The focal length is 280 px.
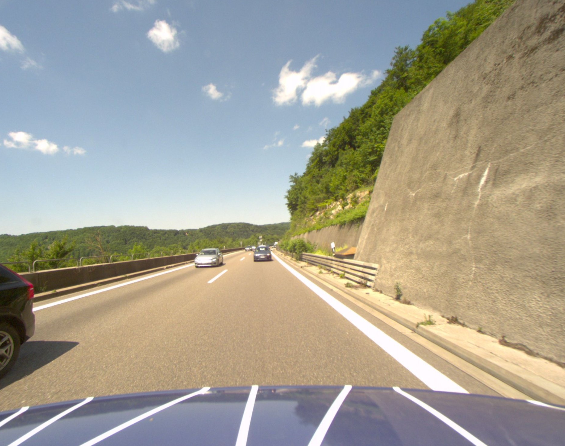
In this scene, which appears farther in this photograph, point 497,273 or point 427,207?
point 427,207

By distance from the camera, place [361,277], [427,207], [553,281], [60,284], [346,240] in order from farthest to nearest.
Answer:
[346,240] → [60,284] → [361,277] → [427,207] → [553,281]

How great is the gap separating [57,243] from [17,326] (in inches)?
609

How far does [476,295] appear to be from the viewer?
4487 mm

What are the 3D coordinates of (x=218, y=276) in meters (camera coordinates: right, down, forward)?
(-3.65, 2.99, 14.66)

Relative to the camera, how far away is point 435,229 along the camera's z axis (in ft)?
19.9

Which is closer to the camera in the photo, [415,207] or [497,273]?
[497,273]

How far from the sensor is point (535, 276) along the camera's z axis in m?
3.71

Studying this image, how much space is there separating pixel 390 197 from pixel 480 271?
4.52m

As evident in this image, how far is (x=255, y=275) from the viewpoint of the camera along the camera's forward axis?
14.5 metres

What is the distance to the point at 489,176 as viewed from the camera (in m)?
5.10

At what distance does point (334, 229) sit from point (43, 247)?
63.7 ft

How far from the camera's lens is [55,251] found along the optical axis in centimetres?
1494

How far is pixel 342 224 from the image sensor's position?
18756mm

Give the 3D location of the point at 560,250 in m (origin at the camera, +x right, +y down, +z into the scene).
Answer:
(3.20, 0.35, 3.56)

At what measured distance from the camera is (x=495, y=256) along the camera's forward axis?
4384mm

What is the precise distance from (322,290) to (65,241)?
629 inches

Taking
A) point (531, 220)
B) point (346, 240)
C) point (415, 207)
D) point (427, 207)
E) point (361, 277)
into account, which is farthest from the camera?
point (346, 240)

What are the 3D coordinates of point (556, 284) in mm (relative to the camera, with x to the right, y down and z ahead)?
(3117, 737, 3465)

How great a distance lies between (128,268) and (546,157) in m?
16.8

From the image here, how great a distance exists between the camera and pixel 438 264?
5584 millimetres

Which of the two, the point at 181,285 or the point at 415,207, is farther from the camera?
the point at 181,285

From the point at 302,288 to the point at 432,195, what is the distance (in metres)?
5.19
